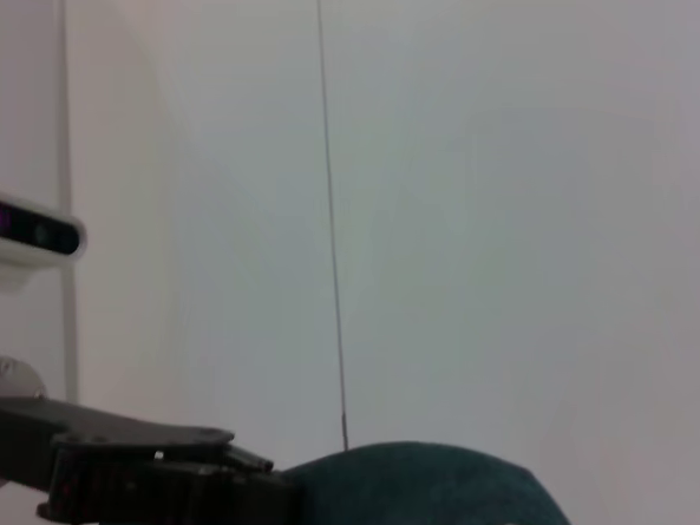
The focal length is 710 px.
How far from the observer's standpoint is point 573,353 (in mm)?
451

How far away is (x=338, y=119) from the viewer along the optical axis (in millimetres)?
637

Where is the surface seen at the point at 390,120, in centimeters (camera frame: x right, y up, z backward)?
(3.3, 11.5, -58.2)

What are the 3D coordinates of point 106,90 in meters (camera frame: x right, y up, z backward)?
(-0.361, 0.256, -1.079)

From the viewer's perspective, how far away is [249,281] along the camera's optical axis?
765 mm

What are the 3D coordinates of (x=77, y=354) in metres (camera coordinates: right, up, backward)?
(-0.458, -0.155, -1.218)

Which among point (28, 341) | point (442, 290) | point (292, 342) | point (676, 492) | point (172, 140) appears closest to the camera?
point (676, 492)

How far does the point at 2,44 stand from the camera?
124.8 centimetres

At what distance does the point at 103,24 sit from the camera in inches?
42.74

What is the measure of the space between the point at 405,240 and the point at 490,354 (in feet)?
0.39

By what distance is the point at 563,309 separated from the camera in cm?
45.5

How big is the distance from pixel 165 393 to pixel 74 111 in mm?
533

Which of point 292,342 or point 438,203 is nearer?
point 438,203

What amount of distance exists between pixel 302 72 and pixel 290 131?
5.7 cm

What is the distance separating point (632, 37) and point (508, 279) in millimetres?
169

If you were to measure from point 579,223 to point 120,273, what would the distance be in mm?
777

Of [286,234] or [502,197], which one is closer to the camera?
[502,197]

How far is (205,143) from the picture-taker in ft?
2.75

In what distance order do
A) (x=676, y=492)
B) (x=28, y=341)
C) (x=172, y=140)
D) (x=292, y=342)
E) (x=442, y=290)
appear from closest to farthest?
(x=676, y=492) → (x=442, y=290) → (x=292, y=342) → (x=172, y=140) → (x=28, y=341)

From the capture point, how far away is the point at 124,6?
1017mm

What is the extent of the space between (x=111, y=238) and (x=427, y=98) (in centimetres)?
68.1

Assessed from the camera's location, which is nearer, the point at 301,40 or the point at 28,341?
the point at 301,40

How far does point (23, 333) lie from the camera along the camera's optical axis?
124.2cm
